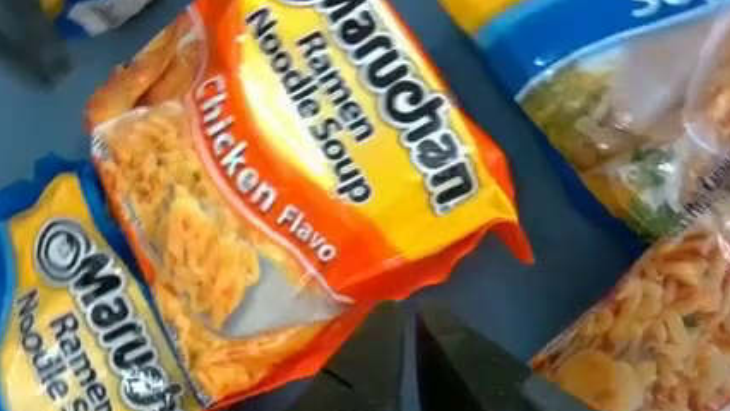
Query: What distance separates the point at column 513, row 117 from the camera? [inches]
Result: 7.1 in
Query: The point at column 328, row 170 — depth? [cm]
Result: 15.5 cm
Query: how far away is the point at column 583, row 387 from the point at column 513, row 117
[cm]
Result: 8.9 cm
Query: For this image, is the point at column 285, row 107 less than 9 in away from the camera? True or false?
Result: true
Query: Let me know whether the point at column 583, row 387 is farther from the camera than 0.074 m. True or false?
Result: true
